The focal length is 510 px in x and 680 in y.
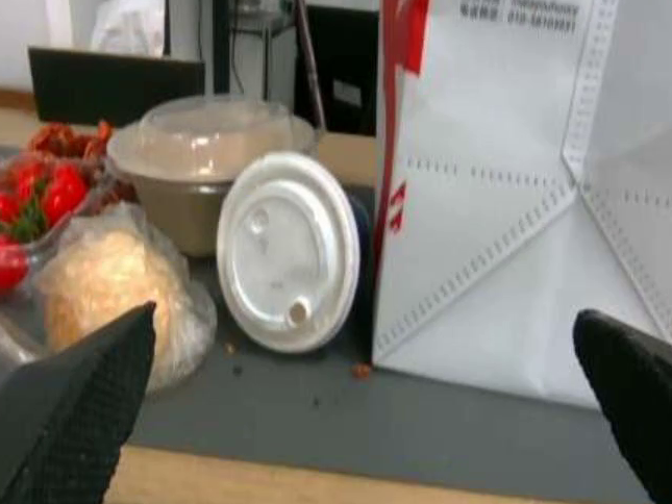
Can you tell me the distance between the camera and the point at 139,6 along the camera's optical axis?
744 mm

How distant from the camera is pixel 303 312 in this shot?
0.971 feet

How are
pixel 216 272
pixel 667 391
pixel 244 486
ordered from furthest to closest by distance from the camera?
1. pixel 216 272
2. pixel 244 486
3. pixel 667 391

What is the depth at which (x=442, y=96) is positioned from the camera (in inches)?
10.45

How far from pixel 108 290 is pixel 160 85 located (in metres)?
0.523

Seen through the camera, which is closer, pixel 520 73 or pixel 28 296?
pixel 520 73

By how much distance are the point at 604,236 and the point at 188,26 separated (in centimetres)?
123.7

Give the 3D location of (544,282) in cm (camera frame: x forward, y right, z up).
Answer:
(28.5, 11.7, -1.4)

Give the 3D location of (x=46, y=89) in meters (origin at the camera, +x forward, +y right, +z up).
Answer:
(0.720, -0.415, 0.175)

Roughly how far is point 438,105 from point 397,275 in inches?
2.90

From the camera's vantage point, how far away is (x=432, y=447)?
26.1 cm

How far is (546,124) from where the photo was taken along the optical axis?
267 millimetres

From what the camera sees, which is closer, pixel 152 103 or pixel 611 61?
pixel 611 61

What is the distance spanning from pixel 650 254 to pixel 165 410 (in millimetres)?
268

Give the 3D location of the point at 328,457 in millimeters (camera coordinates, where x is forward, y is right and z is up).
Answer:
(250, -4, -78)

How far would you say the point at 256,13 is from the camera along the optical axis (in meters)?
1.853

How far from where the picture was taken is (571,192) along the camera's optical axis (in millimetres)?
274

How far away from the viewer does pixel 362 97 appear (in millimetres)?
2634

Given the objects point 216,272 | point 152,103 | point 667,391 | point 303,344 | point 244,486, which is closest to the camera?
point 667,391

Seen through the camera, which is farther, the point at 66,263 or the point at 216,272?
the point at 216,272

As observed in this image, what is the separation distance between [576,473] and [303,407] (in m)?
0.144

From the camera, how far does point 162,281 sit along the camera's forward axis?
285mm

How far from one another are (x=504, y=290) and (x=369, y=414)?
3.68 inches
